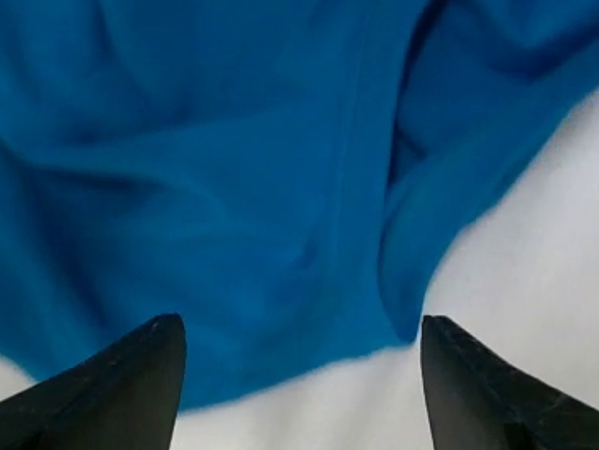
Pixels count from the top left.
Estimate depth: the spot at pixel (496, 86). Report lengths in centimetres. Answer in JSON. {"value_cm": 20.7}
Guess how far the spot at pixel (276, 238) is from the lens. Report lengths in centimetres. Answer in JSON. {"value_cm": 22.5}
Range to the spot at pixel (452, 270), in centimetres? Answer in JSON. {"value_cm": 22.9}
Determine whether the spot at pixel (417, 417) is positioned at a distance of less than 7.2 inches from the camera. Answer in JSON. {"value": false}
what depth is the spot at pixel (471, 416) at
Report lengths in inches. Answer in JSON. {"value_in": 3.7}
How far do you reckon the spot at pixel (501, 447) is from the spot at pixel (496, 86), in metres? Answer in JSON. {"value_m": 0.152}
